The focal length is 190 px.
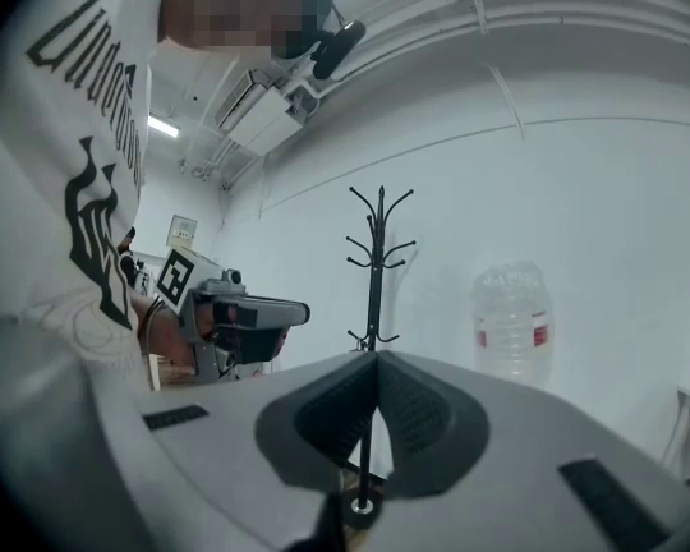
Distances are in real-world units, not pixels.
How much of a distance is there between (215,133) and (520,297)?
3558 millimetres

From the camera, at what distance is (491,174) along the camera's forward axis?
71.9 centimetres

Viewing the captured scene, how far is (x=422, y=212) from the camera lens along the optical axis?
3.137 feet

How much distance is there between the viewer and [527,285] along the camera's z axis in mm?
429

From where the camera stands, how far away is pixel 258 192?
8.217ft

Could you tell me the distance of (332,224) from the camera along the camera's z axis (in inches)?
54.99

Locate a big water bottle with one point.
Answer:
(513, 321)

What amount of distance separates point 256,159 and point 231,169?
776mm

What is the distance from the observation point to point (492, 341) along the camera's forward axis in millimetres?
502

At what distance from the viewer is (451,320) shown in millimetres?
801

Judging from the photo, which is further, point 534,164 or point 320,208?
point 320,208

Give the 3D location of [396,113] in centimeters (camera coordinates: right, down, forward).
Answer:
(36.5, -125.7, 115.3)

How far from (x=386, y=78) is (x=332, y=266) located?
1.875m

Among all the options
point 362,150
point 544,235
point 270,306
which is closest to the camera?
point 270,306

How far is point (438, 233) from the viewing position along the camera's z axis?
2.903ft

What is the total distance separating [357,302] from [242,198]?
2958 millimetres

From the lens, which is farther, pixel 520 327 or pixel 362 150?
pixel 362 150

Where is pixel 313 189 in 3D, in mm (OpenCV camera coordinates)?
(-295, -764, 1634)

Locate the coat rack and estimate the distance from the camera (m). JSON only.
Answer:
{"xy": [375, 265], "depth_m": 0.841}
